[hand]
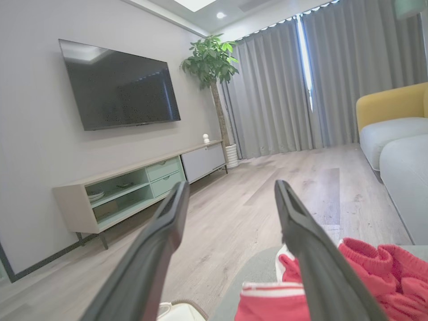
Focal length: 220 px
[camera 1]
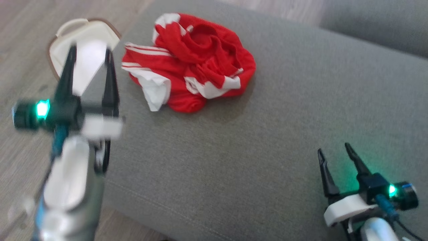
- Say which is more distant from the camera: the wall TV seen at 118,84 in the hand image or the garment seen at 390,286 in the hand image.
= wall TV
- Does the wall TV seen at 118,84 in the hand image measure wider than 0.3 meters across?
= yes
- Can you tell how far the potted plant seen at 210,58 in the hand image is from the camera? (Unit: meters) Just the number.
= 2.97
